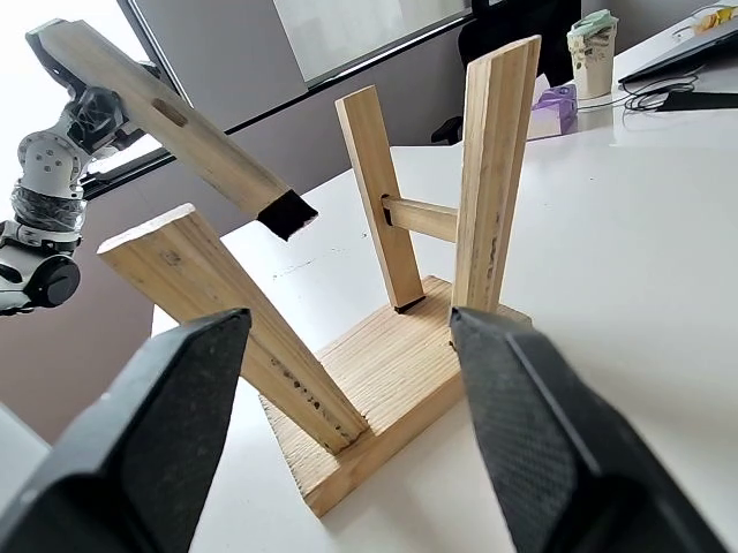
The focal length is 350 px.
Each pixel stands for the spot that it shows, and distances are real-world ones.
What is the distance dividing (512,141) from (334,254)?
43.4 centimetres

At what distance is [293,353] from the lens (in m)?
0.194

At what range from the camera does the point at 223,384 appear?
0.282 feet

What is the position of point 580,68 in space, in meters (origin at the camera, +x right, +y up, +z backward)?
(0.443, 0.465, -0.712)

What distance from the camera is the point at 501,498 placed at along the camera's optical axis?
77 millimetres

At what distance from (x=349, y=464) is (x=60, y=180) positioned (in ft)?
1.334

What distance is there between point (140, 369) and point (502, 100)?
18.3 centimetres

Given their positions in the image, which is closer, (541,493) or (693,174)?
(541,493)

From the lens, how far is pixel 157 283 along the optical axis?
0.422 ft

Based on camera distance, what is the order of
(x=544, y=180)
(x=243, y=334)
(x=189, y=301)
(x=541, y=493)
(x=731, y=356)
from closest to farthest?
(x=541, y=493) < (x=243, y=334) < (x=189, y=301) < (x=731, y=356) < (x=544, y=180)

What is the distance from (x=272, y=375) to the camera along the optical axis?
19.4 cm

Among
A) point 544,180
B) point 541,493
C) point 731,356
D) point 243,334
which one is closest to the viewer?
point 541,493

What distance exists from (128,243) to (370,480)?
0.726 feet

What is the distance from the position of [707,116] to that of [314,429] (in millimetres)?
691

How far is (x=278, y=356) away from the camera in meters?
0.190

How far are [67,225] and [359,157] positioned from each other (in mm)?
348

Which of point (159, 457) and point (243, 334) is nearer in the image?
point (159, 457)

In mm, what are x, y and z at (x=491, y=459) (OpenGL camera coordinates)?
(30, -38, -81)

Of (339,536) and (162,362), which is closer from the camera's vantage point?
(162,362)

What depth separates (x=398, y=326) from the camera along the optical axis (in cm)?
34.7

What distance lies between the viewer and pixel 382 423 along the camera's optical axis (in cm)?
25.8

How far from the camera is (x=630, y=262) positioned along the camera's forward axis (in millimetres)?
337

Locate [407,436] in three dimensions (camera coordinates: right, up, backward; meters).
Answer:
(0.033, -0.105, -0.262)
